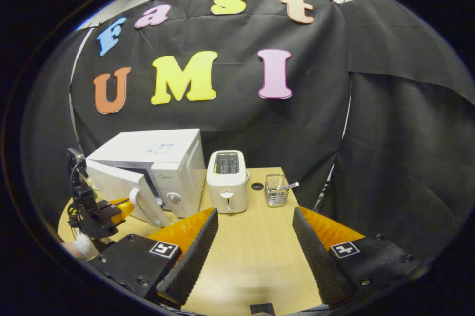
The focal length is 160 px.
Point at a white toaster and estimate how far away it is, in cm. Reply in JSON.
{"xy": [227, 180], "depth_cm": 47.2}
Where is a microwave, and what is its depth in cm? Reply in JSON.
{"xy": [156, 154], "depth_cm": 41.6}
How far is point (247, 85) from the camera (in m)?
0.72
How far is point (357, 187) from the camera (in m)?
0.72
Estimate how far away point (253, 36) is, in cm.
60.4
